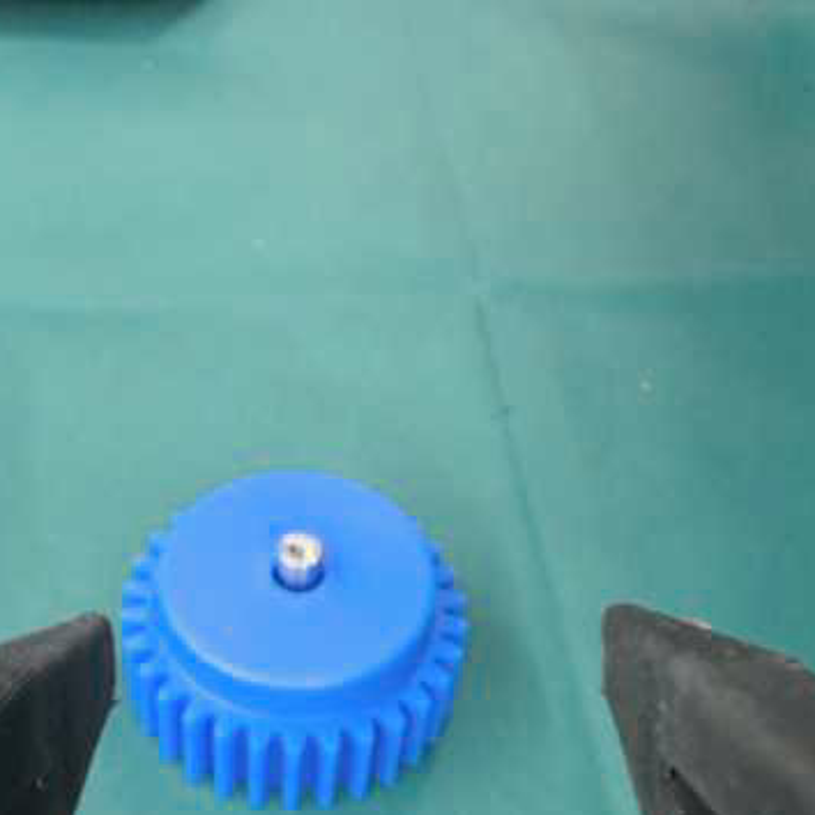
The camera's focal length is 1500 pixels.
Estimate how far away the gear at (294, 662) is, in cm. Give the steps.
Actual size ≈ 9.0 cm
Edge pixels: (294, 473), (294, 806)
Apparent size = 806 − 473 = 333 px
Distance from the camera = focal length × actual size ÷ apparent size = 1500 × 9.0 ÷ 333 = 40.5 cm
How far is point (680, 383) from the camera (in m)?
0.49
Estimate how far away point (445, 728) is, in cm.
40.1
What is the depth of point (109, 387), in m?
0.47
